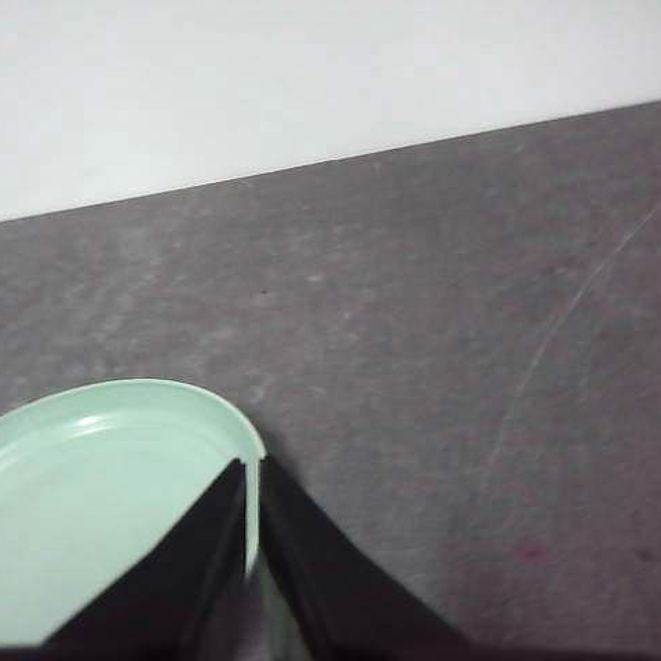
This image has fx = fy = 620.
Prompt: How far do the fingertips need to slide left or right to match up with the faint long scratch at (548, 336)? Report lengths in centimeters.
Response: right 16.6 cm

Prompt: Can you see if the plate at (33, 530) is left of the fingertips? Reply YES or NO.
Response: YES

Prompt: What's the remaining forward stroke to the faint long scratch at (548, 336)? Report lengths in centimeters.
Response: roughly 21.8 cm

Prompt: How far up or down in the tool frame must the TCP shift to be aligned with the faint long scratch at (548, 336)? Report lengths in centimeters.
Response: down 5.8 cm

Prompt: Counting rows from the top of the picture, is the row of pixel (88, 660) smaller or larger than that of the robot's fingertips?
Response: larger

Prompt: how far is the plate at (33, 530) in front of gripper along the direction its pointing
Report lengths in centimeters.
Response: roughly 14.5 cm

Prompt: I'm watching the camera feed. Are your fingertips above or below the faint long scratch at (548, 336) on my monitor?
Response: below

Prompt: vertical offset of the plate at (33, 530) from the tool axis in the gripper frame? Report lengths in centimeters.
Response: down 13.1 cm

